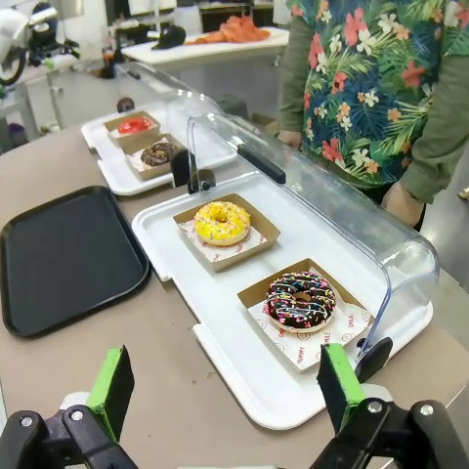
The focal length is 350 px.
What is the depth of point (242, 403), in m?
0.362
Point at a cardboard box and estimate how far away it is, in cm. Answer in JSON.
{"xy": [133, 149], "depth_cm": 85.2}
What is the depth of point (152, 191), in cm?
71.8
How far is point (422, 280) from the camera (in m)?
0.343
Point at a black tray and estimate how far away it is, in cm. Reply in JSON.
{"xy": [72, 256], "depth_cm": 57.7}
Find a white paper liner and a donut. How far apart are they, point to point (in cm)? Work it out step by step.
White paper liner: at (350, 319), depth: about 44.3 cm
Donut: at (293, 313), depth: about 43.8 cm
Difference in the image plane: about 7.7 cm
Depth difference = 44.3 - 43.8 = 0.5 cm
Straight-line distance = sqrt(difference in the image plane^2 + depth difference^2) = sqrt(7.7^2 + 0.5^2) = 7.7 cm
